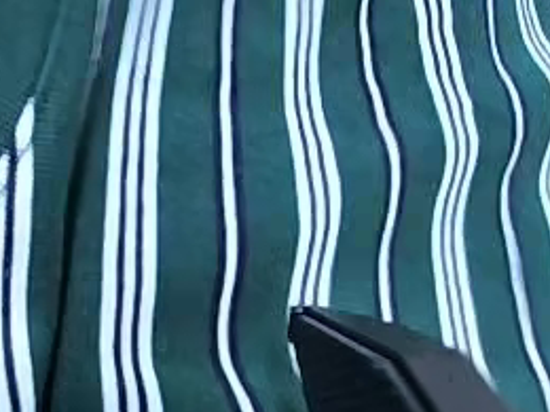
[request] What's the spatial distance between pixel (41, 125) and the striped cloth at (303, 24) (inches)? No need to be exact.
[reply] The estimated distance from the striped cloth at (303, 24) to pixel (41, 125) is 3 in.
[request] Which object lies further away from the lens, pixel (138, 184) or the striped cloth at (303, 24)?
[reply] Of pixel (138, 184) and the striped cloth at (303, 24), the more remote from the camera is the striped cloth at (303, 24).
[request] What's the camera depth reading for pixel (185, 11) (inches)? No need to be exact.
[reply] Seen from the camera, pixel (185, 11) lies at a depth of 5 in.
[request] If you measured from the camera, would pixel (379, 100) or pixel (15, 85) be closer?
[reply] The nearer to the camera, of pixel (379, 100) and pixel (15, 85), is pixel (15, 85).
[request] From where this photo was taken, how far away is pixel (41, 125) (inches)? No need to be exact.
[reply] Pixel (41, 125) is at a depth of 4 in.
[request] Tell me the distance from the viewpoint to pixel (544, 81). [inches] No need to be exact.
[reply] Pixel (544, 81) appears at a camera distance of 7 in.
[request] What is the distance between the camera and pixel (62, 303) (inches)? No need to be exact.
[reply] Measured from the camera, pixel (62, 303) is 4 in away.
